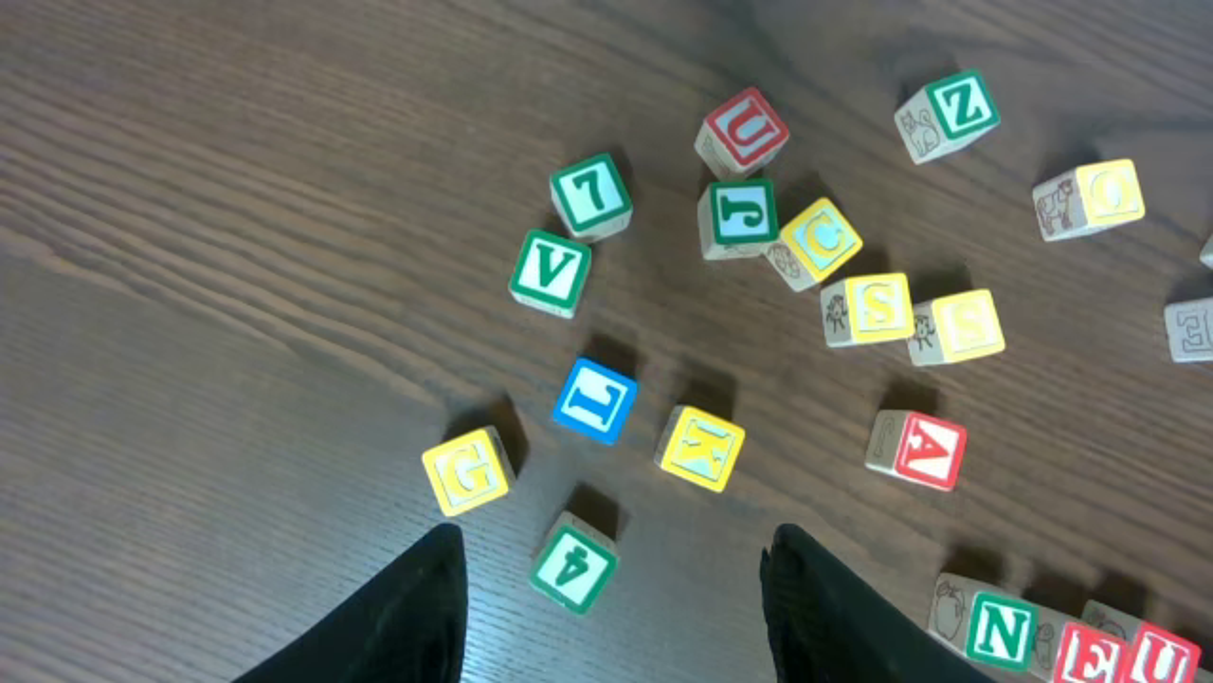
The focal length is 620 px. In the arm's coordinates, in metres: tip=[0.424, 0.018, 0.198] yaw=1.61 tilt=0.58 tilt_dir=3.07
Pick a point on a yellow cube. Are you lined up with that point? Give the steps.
Yellow cube: pixel (469, 471)
Spot straight below the gripper: (578, 462)
Gap right in the picture ≈ -0.047 m
Gap up in the picture ≈ -0.002 m
Picture right, in the arm's axes = (cos(yaw), sin(yaw)) = (cos(1.61), sin(1.61)) = (-0.039, 0.999)
Picture up, in the arm's axes = (-sin(yaw), cos(yaw)) = (-0.999, -0.039)
Move = gap right * picture right + gap up * picture up = -0.047 * (-0.039, 0.999) + (-0.002) * (-0.999, -0.039) = (0.004, -0.047) m
Target = tip + move = (0.424, 0.018) + (0.004, -0.047) = (0.428, -0.029) m
Length of the move = sqrt(0.004^2 + (-0.047)^2) = 0.047 m
Lined up (within 0.02 m)? 0.047 >= 0.02, so no
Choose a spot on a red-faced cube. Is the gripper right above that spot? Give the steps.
Red-faced cube: pixel (916, 446)
Spot straight below the gripper: (578, 462)
Gap right in the picture ≈ 0.152 m
Gap up in the picture ≈ 0.009 m
Picture right, in the arm's axes = (cos(yaw), sin(yaw)) = (cos(1.61), sin(1.61)) = (-0.039, 0.999)
Picture up, in the arm's axes = (-sin(yaw), cos(yaw)) = (-0.999, -0.039)
Move = gap right * picture right + gap up * picture up = 0.152 * (-0.039, 0.999) + 0.009 * (-0.999, -0.039) = (-0.015, 0.151) m
Target = tip + move = (0.424, 0.018) + (-0.015, 0.151) = (0.409, 0.169) m
Length of the move = sqrt((-0.015)^2 + 0.151^2) = 0.152 m
Lined up (within 0.02 m)? 0.152 >= 0.02, so no
